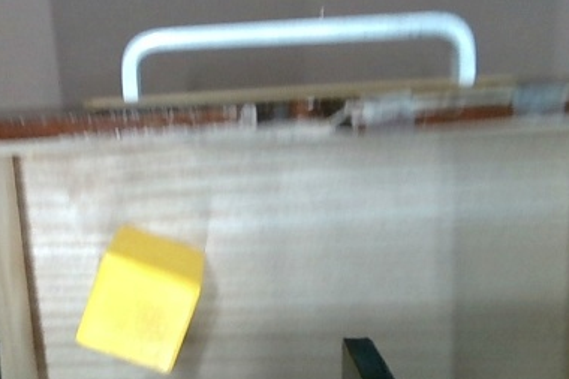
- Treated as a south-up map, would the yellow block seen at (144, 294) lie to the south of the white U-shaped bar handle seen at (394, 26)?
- no
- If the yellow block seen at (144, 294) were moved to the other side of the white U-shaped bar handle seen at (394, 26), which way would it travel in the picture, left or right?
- right
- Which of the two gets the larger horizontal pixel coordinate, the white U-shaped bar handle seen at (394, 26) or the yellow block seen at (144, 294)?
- the white U-shaped bar handle
